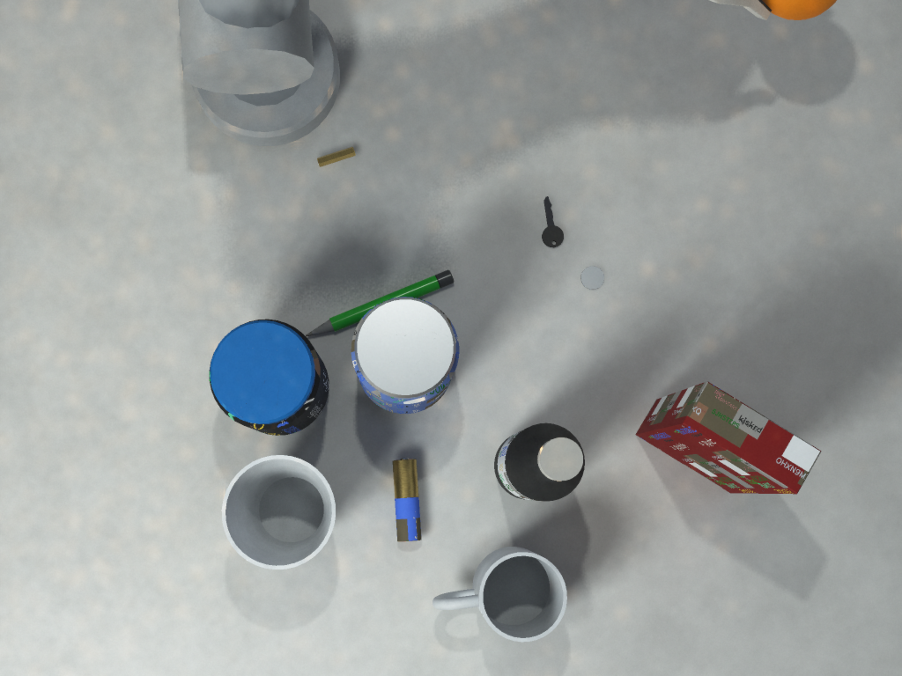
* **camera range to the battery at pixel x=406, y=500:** 40.7 inches.
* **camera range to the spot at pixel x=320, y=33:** 42.1 inches.
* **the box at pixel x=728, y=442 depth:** 34.9 inches.
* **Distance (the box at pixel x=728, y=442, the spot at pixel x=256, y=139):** 19.2 inches.
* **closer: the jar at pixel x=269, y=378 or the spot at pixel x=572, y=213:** The jar at pixel x=269, y=378.
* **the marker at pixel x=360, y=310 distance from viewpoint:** 41.8 inches.
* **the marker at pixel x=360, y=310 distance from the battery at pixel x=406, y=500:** 6.8 inches.
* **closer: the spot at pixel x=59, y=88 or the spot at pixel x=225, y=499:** The spot at pixel x=225, y=499.
